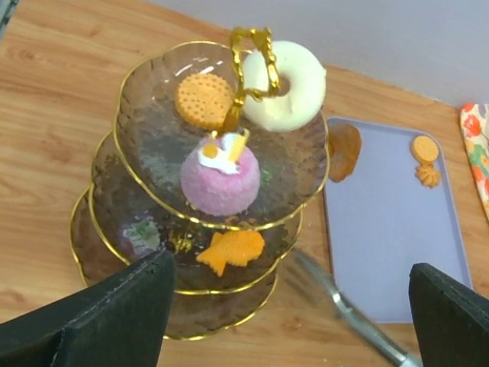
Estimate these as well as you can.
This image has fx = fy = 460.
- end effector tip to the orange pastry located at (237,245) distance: 28 cm.
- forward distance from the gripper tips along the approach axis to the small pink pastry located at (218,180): 13 cm.
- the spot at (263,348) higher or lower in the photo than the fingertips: Lower.
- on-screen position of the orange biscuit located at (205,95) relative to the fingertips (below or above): Above.
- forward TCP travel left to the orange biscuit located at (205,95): 21 cm.
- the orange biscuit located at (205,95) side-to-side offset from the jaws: Left by 7 cm.
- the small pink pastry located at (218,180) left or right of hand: Left.
